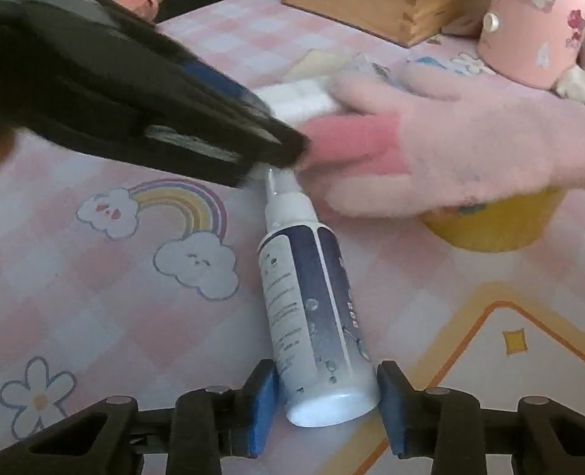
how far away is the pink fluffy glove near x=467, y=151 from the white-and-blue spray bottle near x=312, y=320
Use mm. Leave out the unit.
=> 101
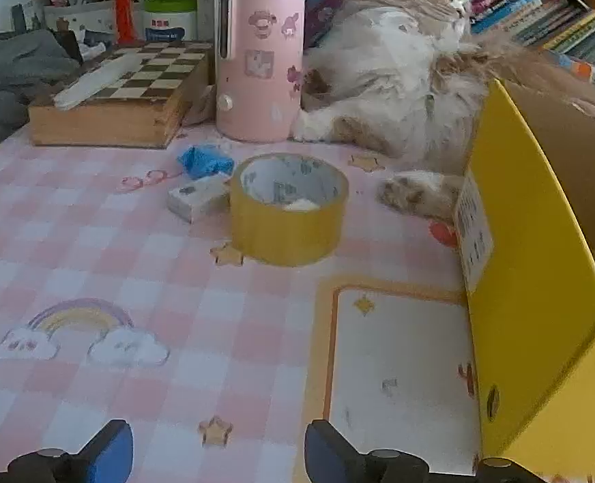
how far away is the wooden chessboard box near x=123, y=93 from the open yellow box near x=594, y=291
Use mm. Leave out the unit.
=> 446
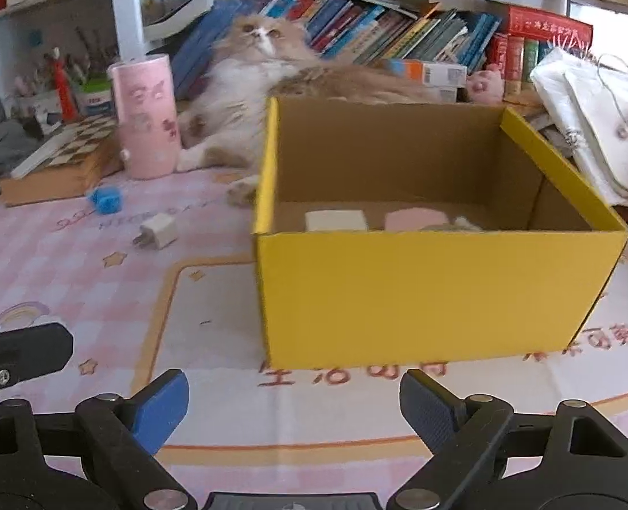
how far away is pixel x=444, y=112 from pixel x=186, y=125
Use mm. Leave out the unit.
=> 394
